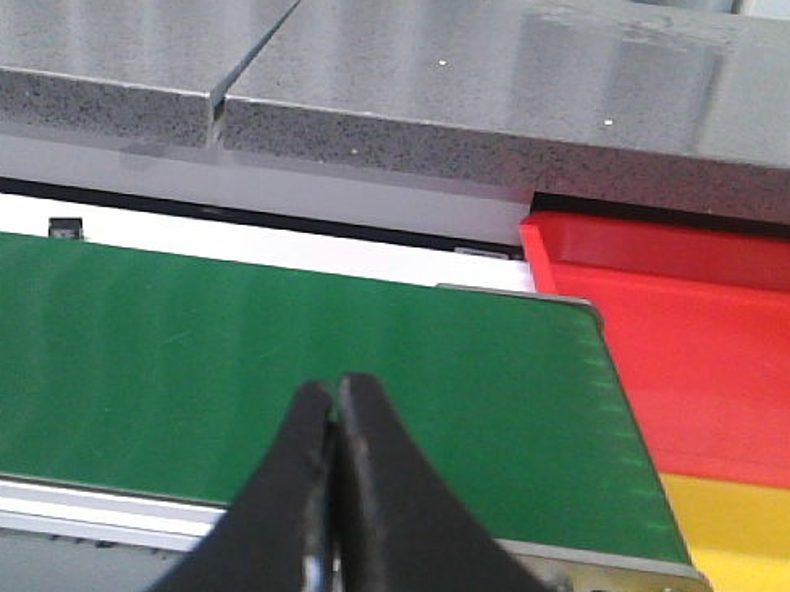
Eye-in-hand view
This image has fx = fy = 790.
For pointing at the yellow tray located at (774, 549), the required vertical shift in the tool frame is down.
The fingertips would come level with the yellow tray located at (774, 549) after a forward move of 0.170 meters.
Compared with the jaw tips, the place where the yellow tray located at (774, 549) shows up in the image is lower.
